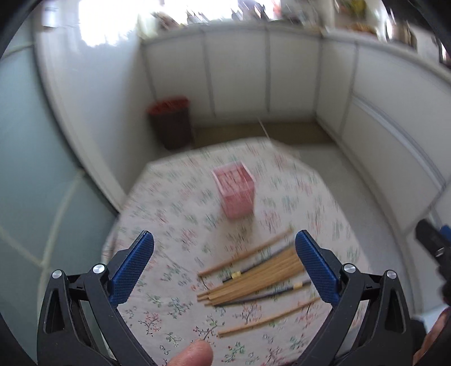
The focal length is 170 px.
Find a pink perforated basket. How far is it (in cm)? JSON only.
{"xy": [234, 179], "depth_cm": 40.5}
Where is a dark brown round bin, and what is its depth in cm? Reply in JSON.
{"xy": [169, 115], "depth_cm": 88.7}
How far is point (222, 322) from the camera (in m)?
0.252
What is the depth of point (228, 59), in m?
0.902
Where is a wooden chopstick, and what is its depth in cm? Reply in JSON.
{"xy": [279, 236], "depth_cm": 37.0}
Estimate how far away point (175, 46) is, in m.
0.801
